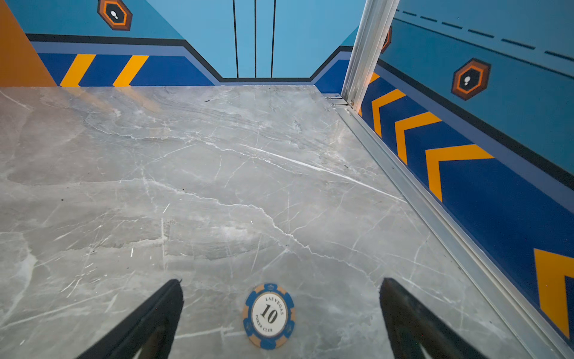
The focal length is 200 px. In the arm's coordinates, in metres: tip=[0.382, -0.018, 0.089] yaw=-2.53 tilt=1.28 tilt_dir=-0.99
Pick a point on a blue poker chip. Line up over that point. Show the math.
Blue poker chip: at (268, 316)
Going straight down, the gripper lands at: (269, 330)
Error right in the image ≈ -0.001 m
Error up in the image ≈ 0.009 m
Image right, in the arm's axes = (cos(yaw), sin(yaw)) = (cos(-2.53), sin(-2.53)) = (-0.819, -0.574)
Image up, in the arm's axes = (-sin(yaw), cos(yaw)) = (0.574, -0.819)
Move = error right * image right + error up * image up = -0.001 * (-0.819, -0.574) + 0.009 * (0.574, -0.819) = (0.006, -0.007) m
Goal = tip + move = (0.382, -0.018) + (0.006, -0.007) = (0.388, -0.025) m
Length of the move = sqrt(0.006^2 + (-0.007)^2) = 0.009 m
Lined up already (within 0.02 m)? 0.009 < 0.02, so yes
